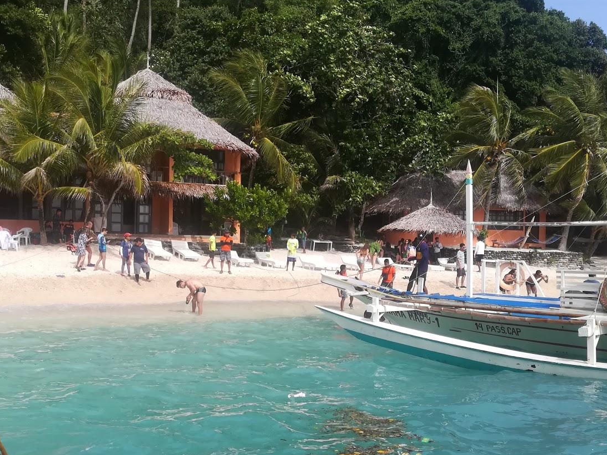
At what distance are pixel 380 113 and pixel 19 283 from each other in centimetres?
1653

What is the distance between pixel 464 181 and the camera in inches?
1193

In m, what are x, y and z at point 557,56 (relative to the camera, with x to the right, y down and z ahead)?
(12.74, -8.54, 36.62)

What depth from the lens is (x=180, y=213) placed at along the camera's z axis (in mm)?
26520

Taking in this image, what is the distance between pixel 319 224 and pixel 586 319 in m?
19.4

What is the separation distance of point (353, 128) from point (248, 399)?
788 inches

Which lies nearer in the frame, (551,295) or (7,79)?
(551,295)

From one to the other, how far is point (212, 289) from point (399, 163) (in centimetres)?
1298

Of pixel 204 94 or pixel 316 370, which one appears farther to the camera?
pixel 204 94

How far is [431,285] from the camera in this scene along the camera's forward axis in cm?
2208

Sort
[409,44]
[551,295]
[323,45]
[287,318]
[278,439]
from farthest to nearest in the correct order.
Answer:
[409,44], [323,45], [551,295], [287,318], [278,439]

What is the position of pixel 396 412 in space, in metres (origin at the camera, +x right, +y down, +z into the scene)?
(1.29, 2.58, 9.85)

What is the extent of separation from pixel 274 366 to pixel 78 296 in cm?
749

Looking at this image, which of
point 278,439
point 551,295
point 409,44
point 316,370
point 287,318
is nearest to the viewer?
point 278,439

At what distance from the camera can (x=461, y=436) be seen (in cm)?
896

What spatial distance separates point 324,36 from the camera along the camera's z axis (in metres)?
28.1

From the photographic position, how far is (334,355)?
13680mm

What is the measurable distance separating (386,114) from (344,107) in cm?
181

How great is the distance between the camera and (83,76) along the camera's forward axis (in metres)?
21.3

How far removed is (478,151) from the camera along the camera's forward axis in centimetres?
3004

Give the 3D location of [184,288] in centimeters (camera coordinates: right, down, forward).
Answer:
(-316, 161, 1873)

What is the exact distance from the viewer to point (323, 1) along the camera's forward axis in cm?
3394
